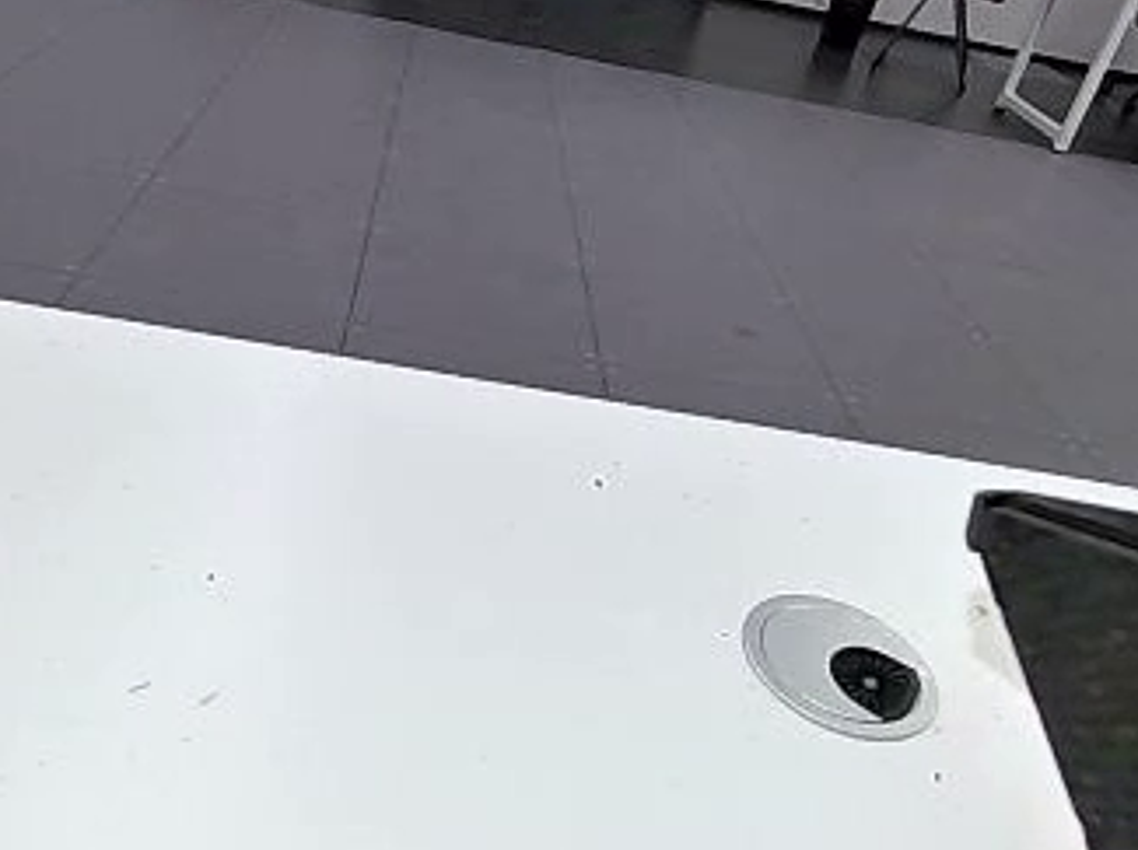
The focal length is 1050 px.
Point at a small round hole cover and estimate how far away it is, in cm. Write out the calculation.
Position in the image: (835, 662)
Opposite edges: (754, 616), (931, 722)
Apparent span = sqrt((931 - 754)^2 + (722 - 616)^2) = 206 px
True span: about 6.0 cm
Depth = focal length * true span / apparent span = 1050 * 6.0 / 206 = 30.6 cm
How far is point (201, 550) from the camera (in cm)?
31.6
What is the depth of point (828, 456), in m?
0.429
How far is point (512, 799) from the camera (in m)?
0.263
